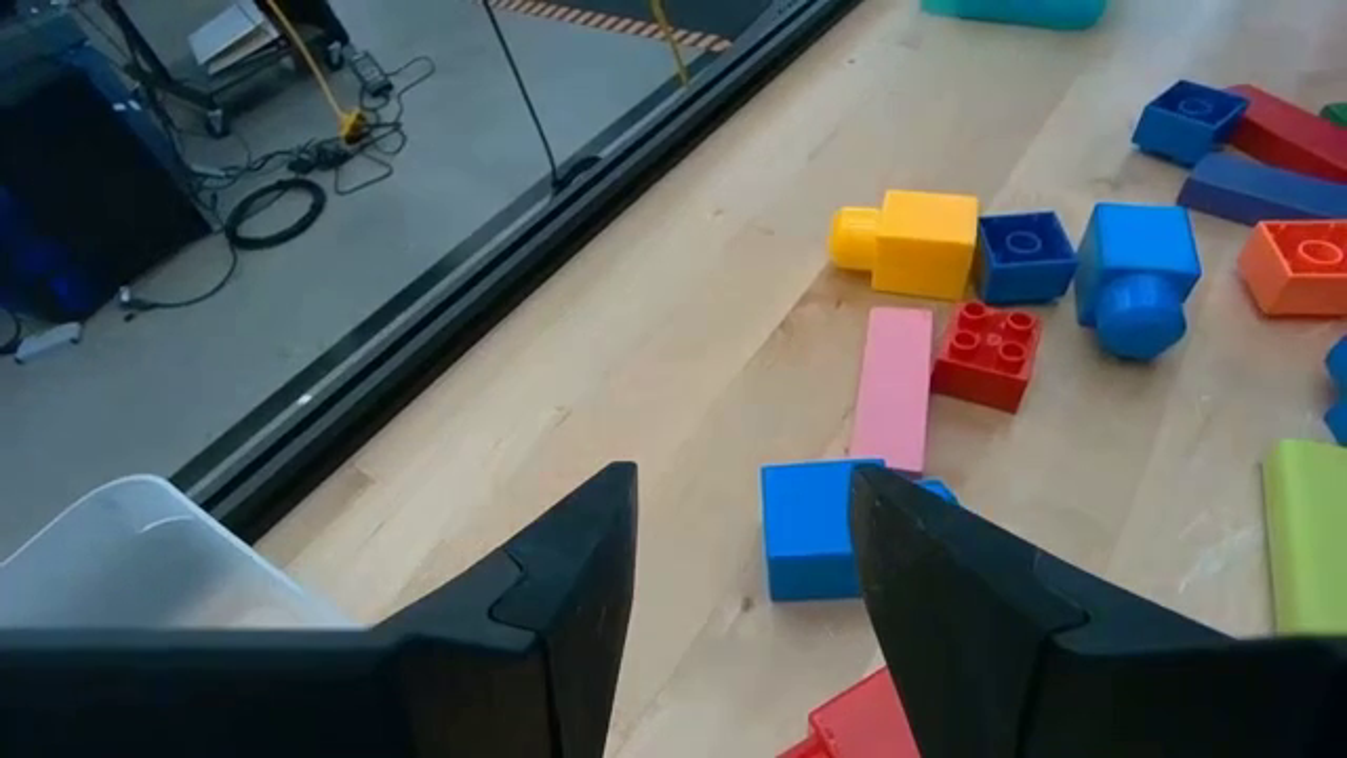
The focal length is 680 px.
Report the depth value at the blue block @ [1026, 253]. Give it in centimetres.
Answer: The camera sees the blue block @ [1026, 253] at a depth of 27 centimetres.
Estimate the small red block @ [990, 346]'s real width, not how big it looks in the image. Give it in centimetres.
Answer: The small red block @ [990, 346] has a width of 3 centimetres.
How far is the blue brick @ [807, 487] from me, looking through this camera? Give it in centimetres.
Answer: The blue brick @ [807, 487] has a depth from the camera of 20 centimetres.
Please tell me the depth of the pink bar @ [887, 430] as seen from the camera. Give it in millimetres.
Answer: Seen from the camera, the pink bar @ [887, 430] lies at a depth of 232 millimetres.
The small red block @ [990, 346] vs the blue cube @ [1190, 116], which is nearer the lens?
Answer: When the small red block @ [990, 346] and the blue cube @ [1190, 116] are compared by distance to the camera, the closer is the small red block.
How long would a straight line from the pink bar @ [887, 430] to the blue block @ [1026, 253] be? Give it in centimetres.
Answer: The distance from the pink bar @ [887, 430] to the blue block @ [1026, 253] is 10 centimetres.
